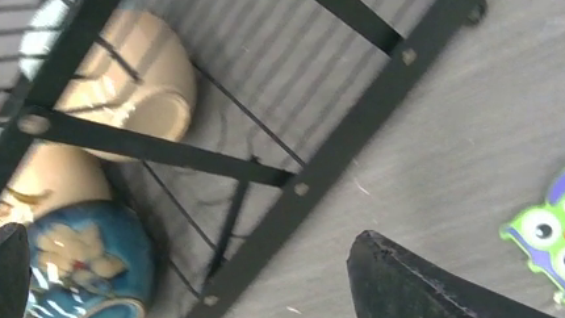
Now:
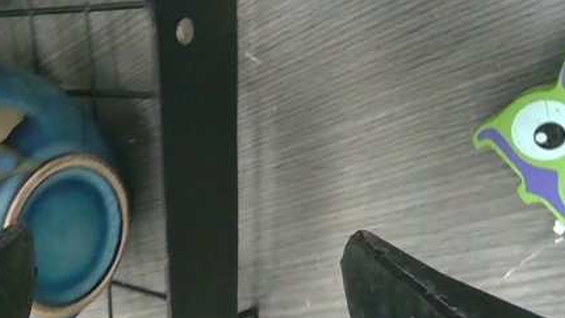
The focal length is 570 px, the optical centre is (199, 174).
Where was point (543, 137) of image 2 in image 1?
[540, 232]
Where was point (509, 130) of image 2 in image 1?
[520, 228]
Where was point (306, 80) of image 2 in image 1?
[396, 205]
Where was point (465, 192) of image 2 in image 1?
[498, 276]
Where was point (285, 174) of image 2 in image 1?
hidden
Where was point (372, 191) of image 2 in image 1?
hidden
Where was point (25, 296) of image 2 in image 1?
on the gripper
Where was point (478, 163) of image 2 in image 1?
[506, 257]
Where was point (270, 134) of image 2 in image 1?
hidden
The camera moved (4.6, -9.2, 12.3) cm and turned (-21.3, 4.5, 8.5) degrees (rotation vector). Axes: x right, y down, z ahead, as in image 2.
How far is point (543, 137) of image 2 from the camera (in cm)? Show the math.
In image 1: (540, 232)
Lens distortion: small
Corrected for the turn = (540, 232) rotated by (21.3, -4.5, -8.5) degrees = (485, -30)
Parallax in y = -30 - 137 = -167 px
Pixels from centre = -30 - 174 = -204 px
Depth = (focal length × move down - pixels from centre × move ahead) / parallax = (570 × (-9.2) - (-204) × 12.3) / (-167) = (-5244 - (-2509.2)) / (-167) = -2734.8 / (-167) = 16.4 cm
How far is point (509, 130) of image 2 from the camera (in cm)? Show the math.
In image 1: (520, 228)
Lens distortion: small
Corrected for the turn = (520, 228) rotated by (21.3, -4.5, -8.5) degrees = (466, -32)
Parallax in y = -32 - 130 = -162 px
Pixels from centre = -32 - 174 = -206 px
Depth = (focal length × move down - pixels from centre × move ahead) / parallax = (570 × (-9.2) - (-206) × 12.3) / (-162) = (-5244 - (-2533.8)) / (-162) = -2710.2 / (-162) = 16.7 cm
